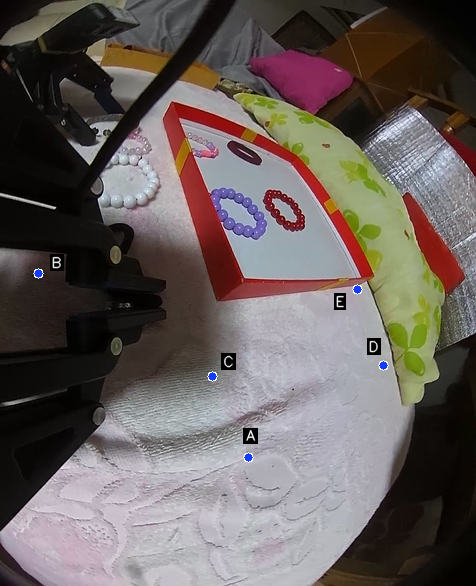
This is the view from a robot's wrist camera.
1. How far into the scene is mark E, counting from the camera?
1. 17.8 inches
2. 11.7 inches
2
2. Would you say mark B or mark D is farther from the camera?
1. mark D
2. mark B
1
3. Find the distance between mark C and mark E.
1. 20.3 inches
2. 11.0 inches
2
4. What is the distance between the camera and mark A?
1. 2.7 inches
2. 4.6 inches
2
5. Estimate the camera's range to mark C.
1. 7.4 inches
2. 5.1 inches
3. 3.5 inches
2
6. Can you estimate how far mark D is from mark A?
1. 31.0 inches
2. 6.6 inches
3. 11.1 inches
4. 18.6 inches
3
